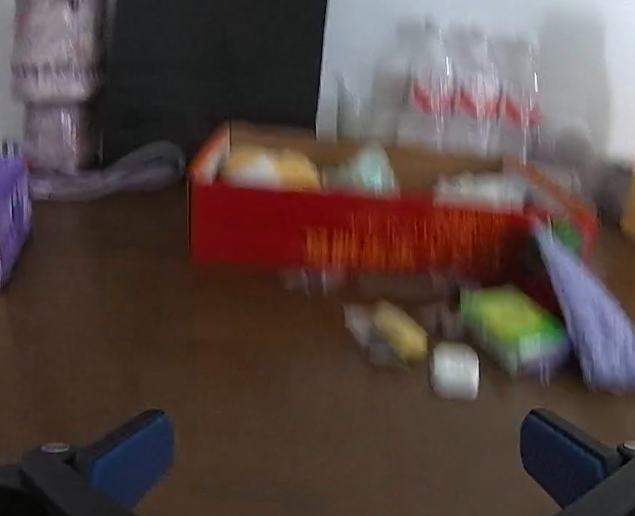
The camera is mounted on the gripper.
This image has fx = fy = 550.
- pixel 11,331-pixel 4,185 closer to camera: Pixel 11,331.
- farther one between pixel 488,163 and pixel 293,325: Pixel 488,163.
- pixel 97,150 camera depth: 26 inches.
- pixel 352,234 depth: 16 inches.
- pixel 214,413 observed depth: 10 inches.
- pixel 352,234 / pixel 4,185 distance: 10 inches.
